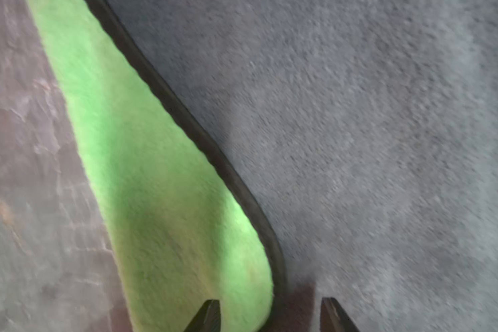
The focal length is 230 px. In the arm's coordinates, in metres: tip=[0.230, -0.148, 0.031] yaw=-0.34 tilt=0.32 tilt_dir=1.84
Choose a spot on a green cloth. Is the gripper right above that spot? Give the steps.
Green cloth: at (189, 249)
Where the gripper would land: (278, 277)
Offset right in the picture ≈ -0.049 m
Offset up in the picture ≈ 0.011 m
Picture right, in the arm's axes = (cos(yaw), sin(yaw)) = (cos(-0.34), sin(-0.34)) = (0.943, -0.333)
Picture up, in the arm's axes = (-sin(yaw), cos(yaw)) = (0.333, 0.943)
Move = offset right × picture right + offset up × picture up = -0.049 × (0.943, -0.333) + 0.011 × (0.333, 0.943) = (-0.043, 0.027) m
New position = tip + move = (0.230, -0.148) + (-0.043, 0.027) = (0.187, -0.121) m
Distance to move = √((-0.043)² + 0.027²) = 0.051 m
Lined up (within 0.02 m)? 0.051 ≥ 0.02, so no
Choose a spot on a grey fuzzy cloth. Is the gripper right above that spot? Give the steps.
Grey fuzzy cloth: at (394, 108)
Where the gripper would land: (278, 277)
Offset right in the picture ≈ 0.047 m
Offset up in the picture ≈ 0.077 m
Picture right, in the arm's axes = (cos(yaw), sin(yaw)) = (cos(-0.34), sin(-0.34)) = (0.943, -0.333)
Picture up, in the arm's axes = (-sin(yaw), cos(yaw)) = (0.333, 0.943)
Move = offset right × picture right + offset up × picture up = 0.047 × (0.943, -0.333) + 0.077 × (0.333, 0.943) = (0.070, 0.057) m
New position = tip + move = (0.230, -0.148) + (0.070, 0.057) = (0.300, -0.091) m
Distance to move = √(0.070² + 0.057²) = 0.090 m
Lined up (within 0.02 m)? 0.090 ≥ 0.02, so no
